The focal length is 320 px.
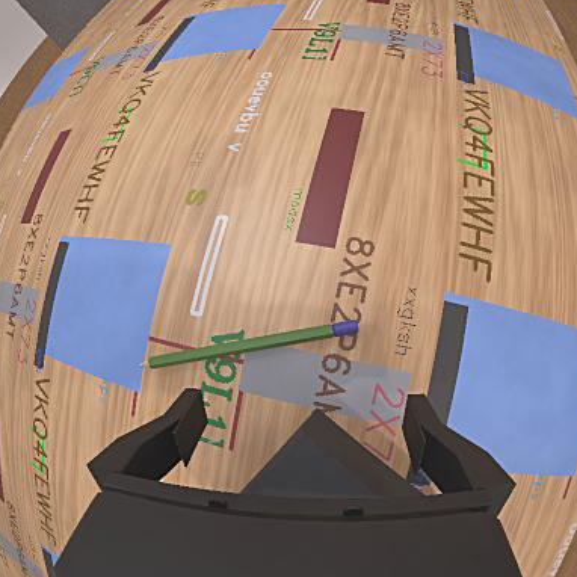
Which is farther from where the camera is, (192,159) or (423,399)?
(192,159)

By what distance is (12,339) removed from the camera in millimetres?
221

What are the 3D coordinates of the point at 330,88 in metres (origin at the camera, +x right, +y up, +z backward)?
(0.027, 0.154, -0.211)

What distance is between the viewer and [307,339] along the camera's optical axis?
166 millimetres

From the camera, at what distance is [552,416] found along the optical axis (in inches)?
5.31

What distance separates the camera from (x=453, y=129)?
0.614 ft

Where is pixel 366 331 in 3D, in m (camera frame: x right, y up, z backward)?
(0.042, -0.023, -0.168)

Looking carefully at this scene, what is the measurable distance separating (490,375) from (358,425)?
81 mm

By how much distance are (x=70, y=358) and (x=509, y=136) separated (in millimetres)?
366

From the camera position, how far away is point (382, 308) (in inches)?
6.64

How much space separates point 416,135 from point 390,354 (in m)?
0.148

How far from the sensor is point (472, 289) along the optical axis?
0.532ft

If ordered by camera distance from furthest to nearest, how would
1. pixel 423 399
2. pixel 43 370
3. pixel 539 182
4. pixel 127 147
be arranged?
pixel 127 147 > pixel 43 370 > pixel 539 182 > pixel 423 399

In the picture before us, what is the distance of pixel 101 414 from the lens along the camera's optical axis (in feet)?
0.611

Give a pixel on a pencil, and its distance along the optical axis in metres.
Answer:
(254, 345), 0.170 metres

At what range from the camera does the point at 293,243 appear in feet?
0.610

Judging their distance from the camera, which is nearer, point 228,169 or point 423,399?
point 423,399

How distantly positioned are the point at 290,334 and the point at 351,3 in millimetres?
342
